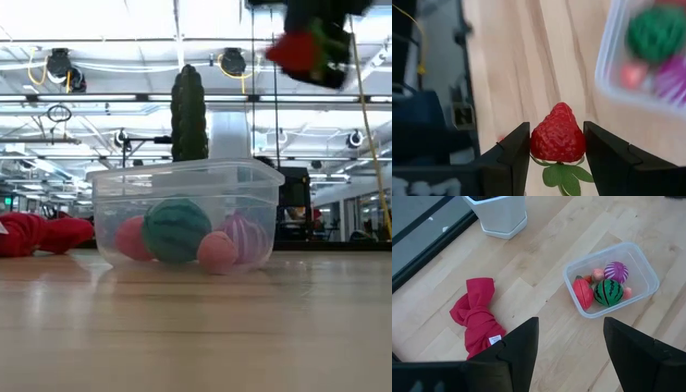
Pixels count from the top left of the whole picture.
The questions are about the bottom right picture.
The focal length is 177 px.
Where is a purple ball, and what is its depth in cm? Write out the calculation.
Position in the image: (616, 271)
Endpoints: (604, 268), (628, 274)
Size in pixels = √((628 − 604)² + (274 − 268)²) = 25 px
True size ≈ 5.3 cm
Distance from the camera = focal length × true size / size in pixels = 177 × 5.3 / 25 = 37.5 cm
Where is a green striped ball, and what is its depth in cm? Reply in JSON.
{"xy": [608, 292], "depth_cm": 36.5}
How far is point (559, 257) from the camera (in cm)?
45.4
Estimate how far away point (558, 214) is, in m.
0.49
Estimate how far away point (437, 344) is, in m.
0.39
